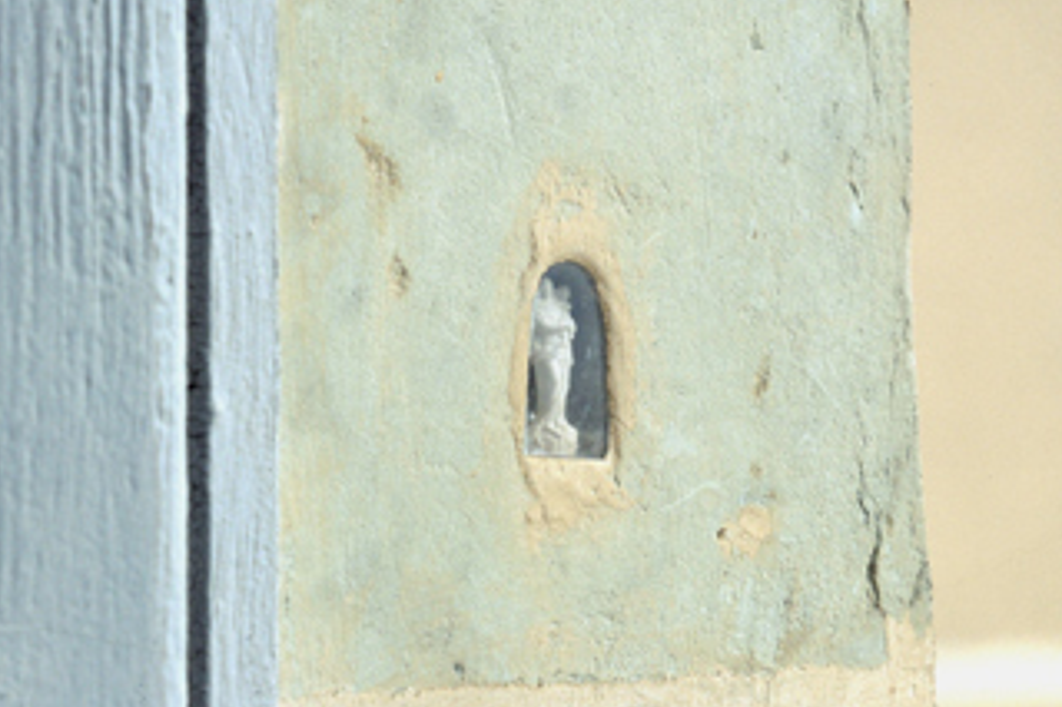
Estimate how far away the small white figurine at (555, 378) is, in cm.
176.8
